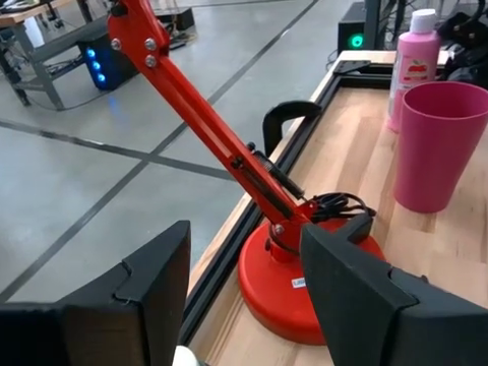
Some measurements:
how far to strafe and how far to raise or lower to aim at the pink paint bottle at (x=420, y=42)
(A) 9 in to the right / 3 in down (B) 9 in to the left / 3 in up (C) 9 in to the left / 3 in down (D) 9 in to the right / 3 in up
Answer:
(D)
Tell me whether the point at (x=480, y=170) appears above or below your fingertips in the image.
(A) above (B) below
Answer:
(A)
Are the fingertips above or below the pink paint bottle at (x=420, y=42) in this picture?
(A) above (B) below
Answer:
(B)
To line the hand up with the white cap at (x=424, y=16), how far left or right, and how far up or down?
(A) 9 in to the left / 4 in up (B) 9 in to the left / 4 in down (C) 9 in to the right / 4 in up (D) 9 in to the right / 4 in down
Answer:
(C)
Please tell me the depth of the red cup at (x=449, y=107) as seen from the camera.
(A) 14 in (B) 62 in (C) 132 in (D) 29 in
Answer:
(A)
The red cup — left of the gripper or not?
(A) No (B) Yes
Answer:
(A)
